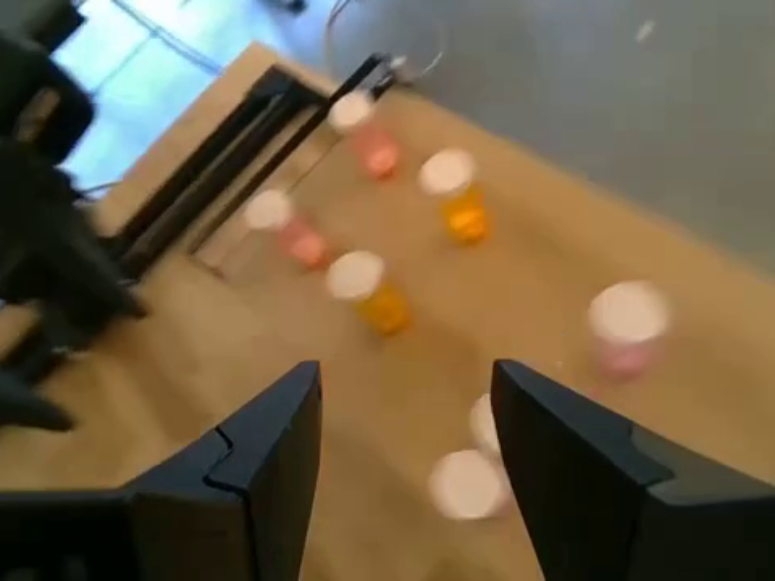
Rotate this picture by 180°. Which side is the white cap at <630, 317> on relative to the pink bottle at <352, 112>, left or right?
Left
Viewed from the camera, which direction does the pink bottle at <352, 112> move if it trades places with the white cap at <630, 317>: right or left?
Right
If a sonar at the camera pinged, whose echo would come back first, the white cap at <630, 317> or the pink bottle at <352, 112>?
The white cap
